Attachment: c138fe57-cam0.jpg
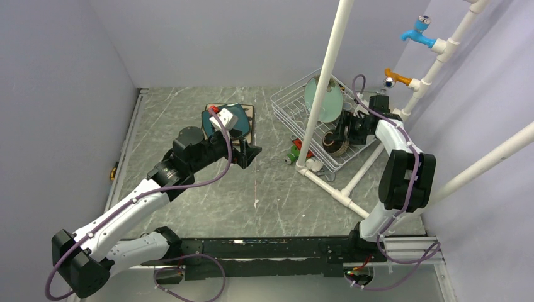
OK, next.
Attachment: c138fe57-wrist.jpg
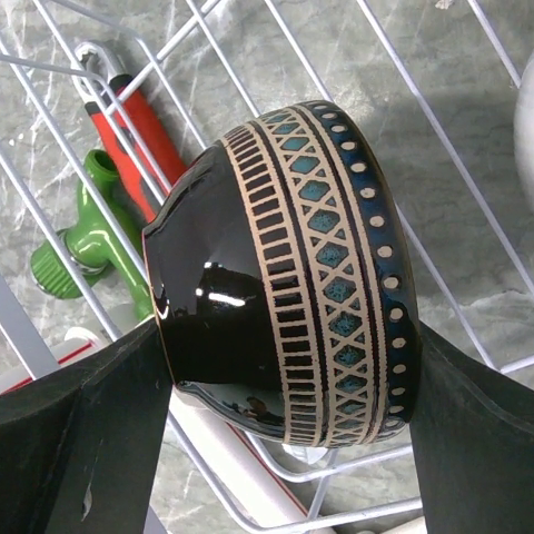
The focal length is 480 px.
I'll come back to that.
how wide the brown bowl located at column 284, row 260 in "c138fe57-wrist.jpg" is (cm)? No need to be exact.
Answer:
7 centimeters
